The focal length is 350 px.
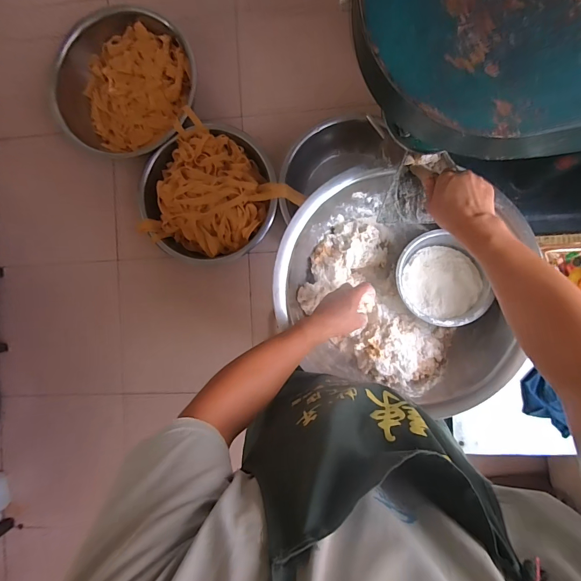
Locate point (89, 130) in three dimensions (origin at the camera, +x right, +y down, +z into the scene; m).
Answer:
(-0.844, -0.670, 1.473)

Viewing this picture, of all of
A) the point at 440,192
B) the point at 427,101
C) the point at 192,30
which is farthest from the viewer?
the point at 192,30

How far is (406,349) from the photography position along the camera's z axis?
679 mm

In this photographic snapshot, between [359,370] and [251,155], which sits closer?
[359,370]

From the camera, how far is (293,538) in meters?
0.236

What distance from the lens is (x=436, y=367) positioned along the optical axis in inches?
27.38

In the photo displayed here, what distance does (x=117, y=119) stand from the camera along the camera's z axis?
1.479m

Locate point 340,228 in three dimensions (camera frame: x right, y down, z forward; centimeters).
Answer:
(10.6, -13.2, 74.2)

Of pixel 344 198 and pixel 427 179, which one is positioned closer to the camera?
pixel 427 179

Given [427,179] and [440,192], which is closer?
[440,192]

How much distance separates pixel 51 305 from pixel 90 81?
985mm

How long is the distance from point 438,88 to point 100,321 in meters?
1.651

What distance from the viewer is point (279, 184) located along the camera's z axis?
4.295 ft

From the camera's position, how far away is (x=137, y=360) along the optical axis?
156.5 centimetres

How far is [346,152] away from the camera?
4.340 feet

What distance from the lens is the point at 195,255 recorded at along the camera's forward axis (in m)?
1.424

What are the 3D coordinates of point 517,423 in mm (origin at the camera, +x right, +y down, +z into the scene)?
(585, 343, 900)

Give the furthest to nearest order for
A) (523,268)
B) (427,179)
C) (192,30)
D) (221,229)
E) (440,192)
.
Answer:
1. (192,30)
2. (221,229)
3. (427,179)
4. (440,192)
5. (523,268)

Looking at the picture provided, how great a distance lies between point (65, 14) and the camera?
161.1cm

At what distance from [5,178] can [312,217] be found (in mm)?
1645

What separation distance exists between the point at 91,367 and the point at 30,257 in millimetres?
569

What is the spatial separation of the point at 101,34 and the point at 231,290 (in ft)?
3.759

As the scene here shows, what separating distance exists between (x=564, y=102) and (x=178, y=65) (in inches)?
58.42
